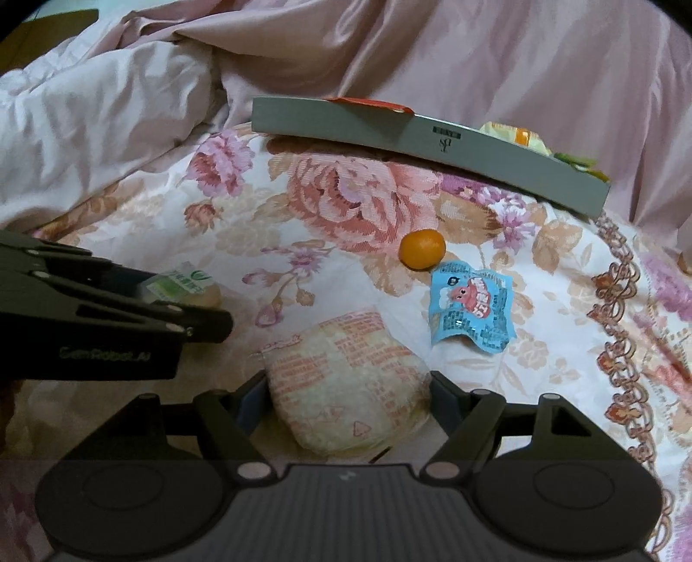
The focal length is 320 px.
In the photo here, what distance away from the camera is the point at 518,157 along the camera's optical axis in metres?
0.222

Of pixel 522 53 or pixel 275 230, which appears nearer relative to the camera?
pixel 275 230

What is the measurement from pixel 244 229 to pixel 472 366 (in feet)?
0.713

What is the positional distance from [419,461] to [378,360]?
0.049 metres

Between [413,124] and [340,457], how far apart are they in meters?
0.244

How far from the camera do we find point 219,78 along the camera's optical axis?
14.32 inches

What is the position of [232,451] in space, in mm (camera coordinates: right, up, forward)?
(-26, -33, 62)

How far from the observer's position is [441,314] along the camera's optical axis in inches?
8.05

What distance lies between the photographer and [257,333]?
0.614 ft

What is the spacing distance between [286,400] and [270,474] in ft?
0.218

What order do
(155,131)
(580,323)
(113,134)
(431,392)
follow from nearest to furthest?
(431,392), (580,323), (113,134), (155,131)

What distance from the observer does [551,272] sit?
242 millimetres

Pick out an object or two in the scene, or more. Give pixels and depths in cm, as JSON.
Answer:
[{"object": "blue packet", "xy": [471, 309], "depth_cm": 20.3}, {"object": "grey tray", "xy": [415, 139], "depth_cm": 24.0}, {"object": "pale round bun packet", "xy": [348, 391], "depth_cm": 12.3}, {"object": "orange fruit", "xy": [421, 249], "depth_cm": 23.7}, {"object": "floral bedspread", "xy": [337, 208], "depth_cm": 28.4}]

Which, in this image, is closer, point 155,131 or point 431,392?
point 431,392

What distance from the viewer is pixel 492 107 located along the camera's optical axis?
0.432 meters

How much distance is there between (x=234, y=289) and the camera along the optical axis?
0.691 feet

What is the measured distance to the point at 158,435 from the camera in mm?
64

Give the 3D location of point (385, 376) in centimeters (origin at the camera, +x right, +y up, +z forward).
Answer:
(1.5, -3.1, 12.8)
